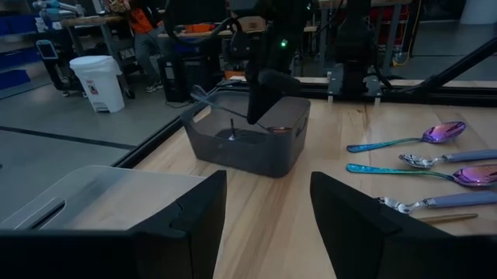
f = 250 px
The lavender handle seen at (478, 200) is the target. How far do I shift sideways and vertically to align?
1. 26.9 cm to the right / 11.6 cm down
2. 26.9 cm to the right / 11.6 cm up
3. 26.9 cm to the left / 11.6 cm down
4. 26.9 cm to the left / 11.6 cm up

1

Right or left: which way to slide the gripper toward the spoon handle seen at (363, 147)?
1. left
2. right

2

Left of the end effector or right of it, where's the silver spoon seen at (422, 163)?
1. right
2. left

1

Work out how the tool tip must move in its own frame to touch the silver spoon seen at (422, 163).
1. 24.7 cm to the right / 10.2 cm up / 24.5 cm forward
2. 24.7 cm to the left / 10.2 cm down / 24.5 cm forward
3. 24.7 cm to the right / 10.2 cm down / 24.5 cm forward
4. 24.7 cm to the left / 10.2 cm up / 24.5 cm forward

3

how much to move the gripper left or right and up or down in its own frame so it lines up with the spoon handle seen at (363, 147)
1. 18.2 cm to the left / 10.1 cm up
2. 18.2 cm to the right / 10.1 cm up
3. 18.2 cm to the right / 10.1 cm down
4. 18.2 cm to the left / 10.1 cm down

3

